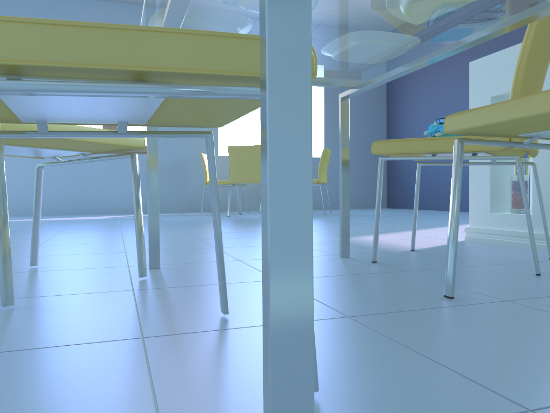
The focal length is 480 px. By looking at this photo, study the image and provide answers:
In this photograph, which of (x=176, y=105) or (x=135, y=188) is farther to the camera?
(x=135, y=188)

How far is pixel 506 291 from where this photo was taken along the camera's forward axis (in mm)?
1050

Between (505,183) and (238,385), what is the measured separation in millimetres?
1854

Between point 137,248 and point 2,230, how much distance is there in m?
0.36

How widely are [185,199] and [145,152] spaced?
0.75m

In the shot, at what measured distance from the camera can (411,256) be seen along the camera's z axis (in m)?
1.64

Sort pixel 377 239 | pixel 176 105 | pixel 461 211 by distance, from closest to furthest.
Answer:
pixel 176 105, pixel 377 239, pixel 461 211

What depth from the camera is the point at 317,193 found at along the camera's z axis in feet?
21.4

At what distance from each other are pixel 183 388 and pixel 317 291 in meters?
0.57

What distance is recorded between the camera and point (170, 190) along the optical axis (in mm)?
5880

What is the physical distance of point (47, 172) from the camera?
5435 mm

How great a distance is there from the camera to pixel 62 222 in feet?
13.0

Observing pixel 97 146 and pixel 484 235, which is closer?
pixel 97 146

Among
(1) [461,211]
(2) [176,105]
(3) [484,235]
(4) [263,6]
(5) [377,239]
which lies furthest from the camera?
(1) [461,211]

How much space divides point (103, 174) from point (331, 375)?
5.50m

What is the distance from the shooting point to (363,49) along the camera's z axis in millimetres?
1192

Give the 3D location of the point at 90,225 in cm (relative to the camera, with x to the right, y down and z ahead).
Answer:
(-136, 14, 350)

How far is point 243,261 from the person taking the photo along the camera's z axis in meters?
1.55

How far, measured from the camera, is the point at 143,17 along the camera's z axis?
3.17ft

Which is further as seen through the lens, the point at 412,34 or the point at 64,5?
the point at 64,5

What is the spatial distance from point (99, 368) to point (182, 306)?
33 centimetres

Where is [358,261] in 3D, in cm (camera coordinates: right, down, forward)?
(27, 18, 153)

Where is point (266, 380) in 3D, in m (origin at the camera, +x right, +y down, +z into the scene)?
(-0.01, 0.12, 0.32)
